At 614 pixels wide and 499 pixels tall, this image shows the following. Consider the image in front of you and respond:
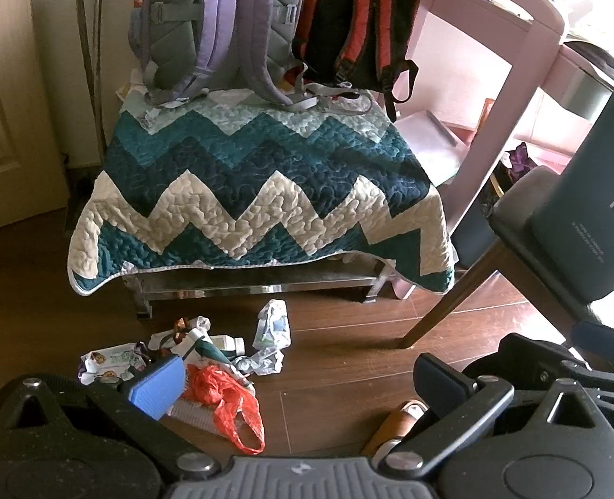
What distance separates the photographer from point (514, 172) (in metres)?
0.891

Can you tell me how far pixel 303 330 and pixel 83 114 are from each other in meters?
0.817

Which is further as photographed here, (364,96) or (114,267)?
(364,96)

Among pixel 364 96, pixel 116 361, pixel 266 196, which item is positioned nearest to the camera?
pixel 266 196

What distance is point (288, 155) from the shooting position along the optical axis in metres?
0.599

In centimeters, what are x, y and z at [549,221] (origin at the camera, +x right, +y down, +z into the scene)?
(37.6, -4.8, 45.7)

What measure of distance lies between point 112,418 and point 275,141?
60.2 cm

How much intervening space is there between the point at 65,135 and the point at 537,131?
1.533m

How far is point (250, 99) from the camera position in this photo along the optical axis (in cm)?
71.1

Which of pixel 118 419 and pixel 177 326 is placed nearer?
pixel 118 419

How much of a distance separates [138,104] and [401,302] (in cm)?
79.4

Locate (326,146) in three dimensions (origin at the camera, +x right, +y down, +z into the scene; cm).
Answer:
(3.7, -19.0, 63.8)

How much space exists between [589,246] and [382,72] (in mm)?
611

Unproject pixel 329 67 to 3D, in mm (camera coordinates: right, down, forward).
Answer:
(52, -421, 743)

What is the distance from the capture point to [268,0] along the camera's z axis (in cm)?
51.4

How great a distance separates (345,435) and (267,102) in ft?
2.375

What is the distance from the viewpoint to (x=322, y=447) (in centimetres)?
64.6

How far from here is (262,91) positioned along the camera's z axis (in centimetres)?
65.3

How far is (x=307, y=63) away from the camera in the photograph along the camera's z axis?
2.411ft

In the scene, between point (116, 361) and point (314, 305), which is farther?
point (314, 305)

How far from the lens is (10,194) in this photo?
77.6 cm

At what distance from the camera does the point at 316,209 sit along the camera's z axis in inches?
22.67

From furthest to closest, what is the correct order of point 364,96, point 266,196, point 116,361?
point 364,96 > point 116,361 > point 266,196
